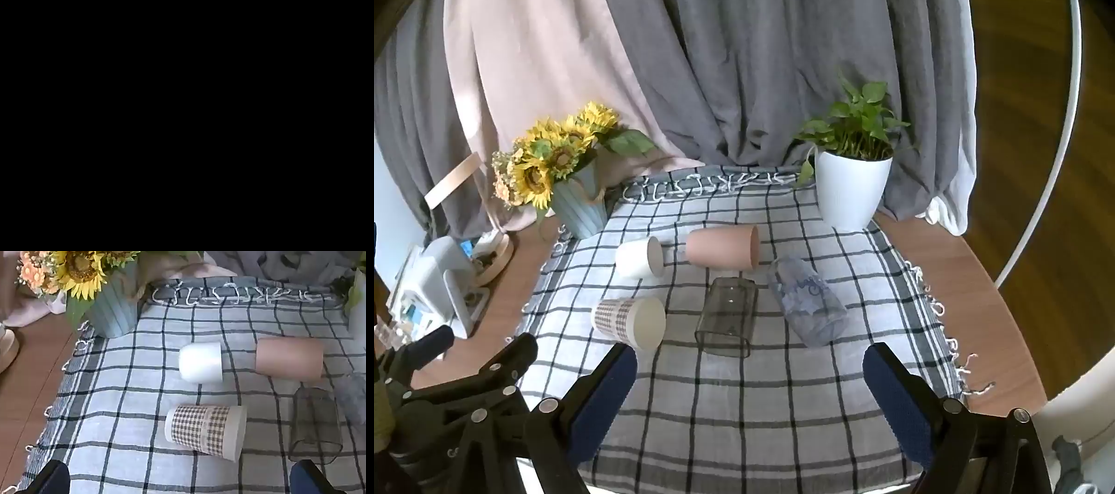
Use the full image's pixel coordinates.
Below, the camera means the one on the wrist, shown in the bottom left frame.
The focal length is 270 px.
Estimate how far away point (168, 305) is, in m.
0.615
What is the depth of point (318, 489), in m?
0.078
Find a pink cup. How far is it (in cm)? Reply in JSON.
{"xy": [289, 359], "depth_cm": 38.9}
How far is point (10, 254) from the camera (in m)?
0.554
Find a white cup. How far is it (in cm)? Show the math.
Pixel: (200, 363)
Endpoints: (178, 365), (222, 362)
Size in the image = sqrt((222 - 178)^2 + (365 - 362)^2) = 44 px
Actual size: about 6.6 cm
Distance from the camera = focal length * actual size / size in the image = 270 * 6.6 / 44 = 40.5 cm
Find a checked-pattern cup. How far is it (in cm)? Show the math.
Pixel: (206, 431)
Endpoints: (201, 452), (207, 404)
Size in the image = sqrt((207 - 201)^2 + (452 - 404)^2) = 48 px
Actual size: about 5.9 cm
Distance from the camera = focal length * actual size / size in the image = 270 * 5.9 / 48 = 33.2 cm
